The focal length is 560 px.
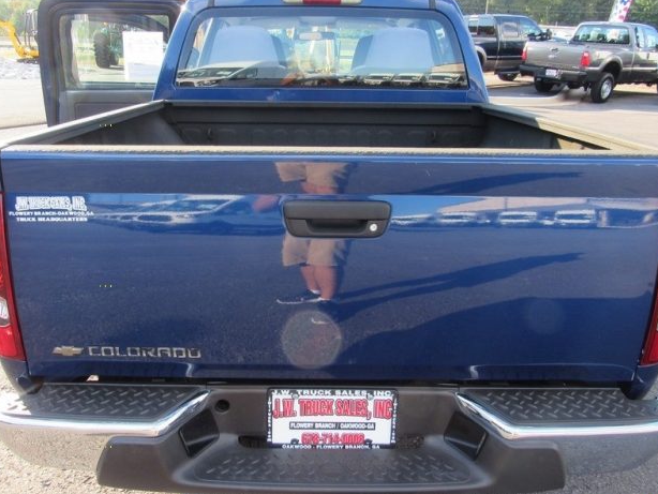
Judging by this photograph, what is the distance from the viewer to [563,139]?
8.45 ft

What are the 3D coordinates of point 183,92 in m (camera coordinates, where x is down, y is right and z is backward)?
(-0.94, -0.88, -3.33)

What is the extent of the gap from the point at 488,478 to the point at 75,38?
5131 mm

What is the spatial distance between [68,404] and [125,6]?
401 centimetres

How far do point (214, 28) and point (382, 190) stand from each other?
7.99ft

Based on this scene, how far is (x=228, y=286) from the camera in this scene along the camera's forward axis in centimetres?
168

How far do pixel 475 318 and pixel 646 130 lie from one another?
12.8m

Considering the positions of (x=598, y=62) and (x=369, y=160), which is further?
(x=598, y=62)

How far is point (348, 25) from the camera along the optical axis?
3565 millimetres

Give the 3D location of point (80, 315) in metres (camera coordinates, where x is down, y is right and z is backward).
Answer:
(0.21, -0.77, -1.71)

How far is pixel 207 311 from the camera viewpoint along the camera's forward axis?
1.72m

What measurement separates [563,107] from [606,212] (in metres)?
15.3

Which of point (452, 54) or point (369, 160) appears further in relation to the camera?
point (452, 54)

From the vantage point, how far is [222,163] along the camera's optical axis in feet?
5.21

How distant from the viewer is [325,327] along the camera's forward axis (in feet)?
5.71

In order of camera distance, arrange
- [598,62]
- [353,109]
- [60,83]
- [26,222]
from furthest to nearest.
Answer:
[598,62]
[60,83]
[353,109]
[26,222]

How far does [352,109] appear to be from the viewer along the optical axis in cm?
343

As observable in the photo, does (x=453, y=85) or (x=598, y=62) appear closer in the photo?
(x=453, y=85)

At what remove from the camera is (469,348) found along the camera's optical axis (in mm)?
1796

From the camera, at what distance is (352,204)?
1.63m

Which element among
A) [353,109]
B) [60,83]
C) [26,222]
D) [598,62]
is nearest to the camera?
[26,222]

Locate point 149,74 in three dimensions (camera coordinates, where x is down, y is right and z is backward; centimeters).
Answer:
(-176, -183, -558)

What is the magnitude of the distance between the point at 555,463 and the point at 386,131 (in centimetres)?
220
